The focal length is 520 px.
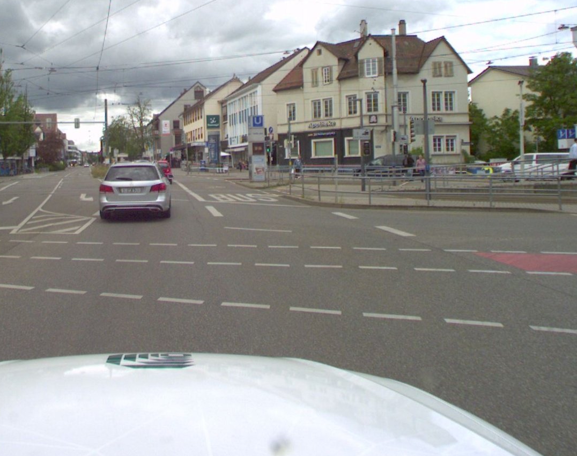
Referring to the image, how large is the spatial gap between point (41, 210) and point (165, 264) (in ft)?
31.8

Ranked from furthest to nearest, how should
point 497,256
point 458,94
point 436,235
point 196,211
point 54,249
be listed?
point 458,94 > point 196,211 > point 436,235 > point 497,256 > point 54,249

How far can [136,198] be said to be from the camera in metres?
11.8

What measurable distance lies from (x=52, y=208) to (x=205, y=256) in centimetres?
950

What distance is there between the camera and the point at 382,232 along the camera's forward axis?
11455mm

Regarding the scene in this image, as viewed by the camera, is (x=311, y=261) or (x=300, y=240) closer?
(x=311, y=261)

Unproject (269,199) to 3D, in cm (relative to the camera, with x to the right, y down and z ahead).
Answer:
(-83, -101, 1942)

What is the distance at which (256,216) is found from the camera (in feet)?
44.9

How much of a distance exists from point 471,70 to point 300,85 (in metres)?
14.8

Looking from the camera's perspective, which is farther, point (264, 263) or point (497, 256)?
point (497, 256)

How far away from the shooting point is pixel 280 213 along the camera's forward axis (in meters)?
14.6

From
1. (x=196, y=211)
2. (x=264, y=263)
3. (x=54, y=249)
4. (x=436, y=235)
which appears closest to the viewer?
(x=264, y=263)

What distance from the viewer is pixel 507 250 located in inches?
378

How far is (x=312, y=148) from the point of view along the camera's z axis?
53.4m

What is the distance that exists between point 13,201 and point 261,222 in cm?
1239

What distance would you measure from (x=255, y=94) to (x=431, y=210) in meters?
48.5

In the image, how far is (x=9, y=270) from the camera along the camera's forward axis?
6566 millimetres

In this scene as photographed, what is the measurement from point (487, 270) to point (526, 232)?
14.9ft

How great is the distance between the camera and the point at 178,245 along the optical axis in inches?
356

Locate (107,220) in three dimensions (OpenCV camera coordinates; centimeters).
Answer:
(-445, -10, 1223)

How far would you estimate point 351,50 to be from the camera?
2041 inches

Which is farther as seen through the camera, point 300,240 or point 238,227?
point 238,227

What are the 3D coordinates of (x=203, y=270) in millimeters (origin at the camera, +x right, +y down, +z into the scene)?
(-1188, 572, 7104)
